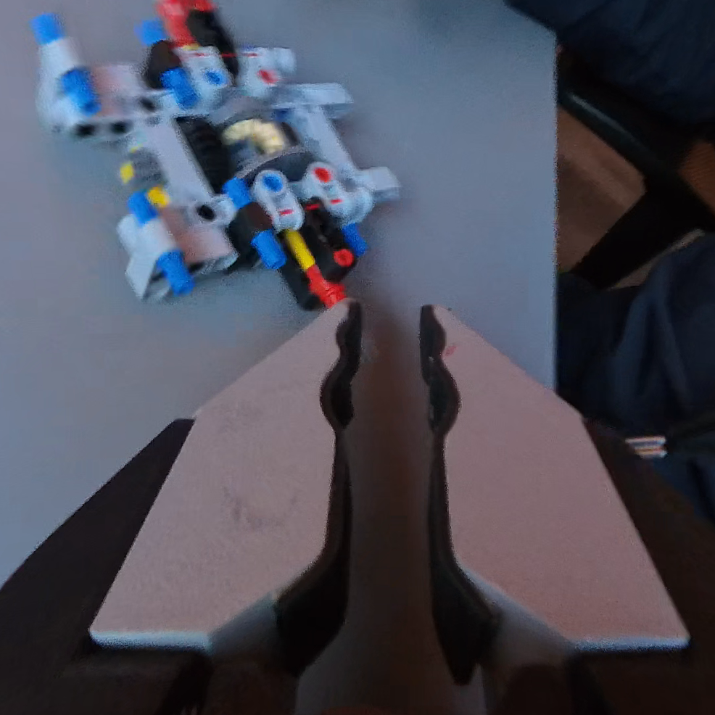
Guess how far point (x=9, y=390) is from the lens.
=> 5.0 inches
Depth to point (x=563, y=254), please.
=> 57.5 inches
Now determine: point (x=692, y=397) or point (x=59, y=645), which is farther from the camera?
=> point (x=692, y=397)
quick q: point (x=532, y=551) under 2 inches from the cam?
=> no
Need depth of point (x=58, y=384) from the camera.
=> 5.2 inches
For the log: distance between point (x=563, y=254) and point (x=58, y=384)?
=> 58.2 inches
